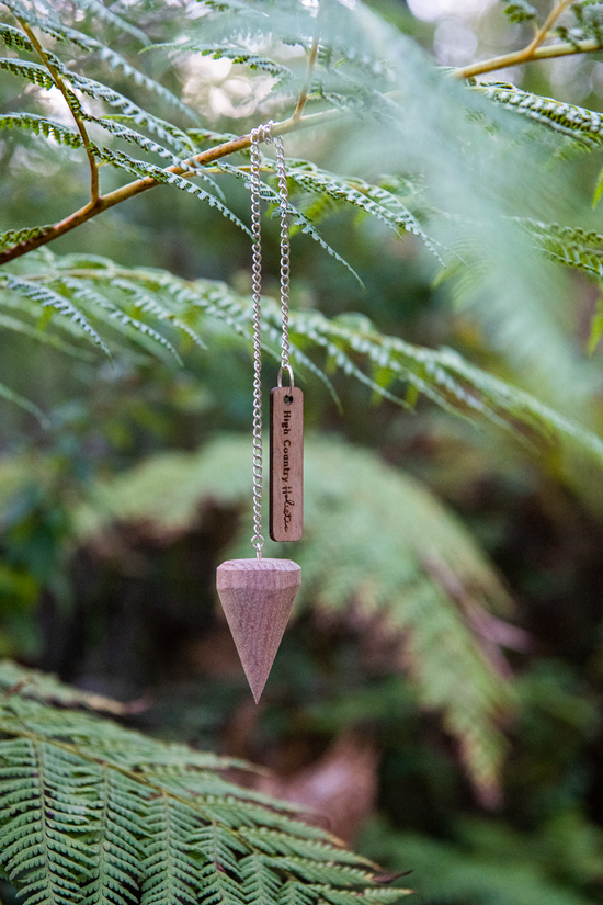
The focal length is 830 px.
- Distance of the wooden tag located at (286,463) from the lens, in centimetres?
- 24.5 cm.
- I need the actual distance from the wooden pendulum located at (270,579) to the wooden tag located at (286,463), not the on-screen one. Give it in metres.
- 0.036 m.
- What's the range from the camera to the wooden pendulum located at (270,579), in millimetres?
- 227 mm.
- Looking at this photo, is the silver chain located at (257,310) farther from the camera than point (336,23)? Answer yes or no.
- Yes.
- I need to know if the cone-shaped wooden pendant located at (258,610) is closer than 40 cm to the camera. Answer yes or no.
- Yes.
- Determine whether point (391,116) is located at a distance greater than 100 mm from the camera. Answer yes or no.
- Yes.
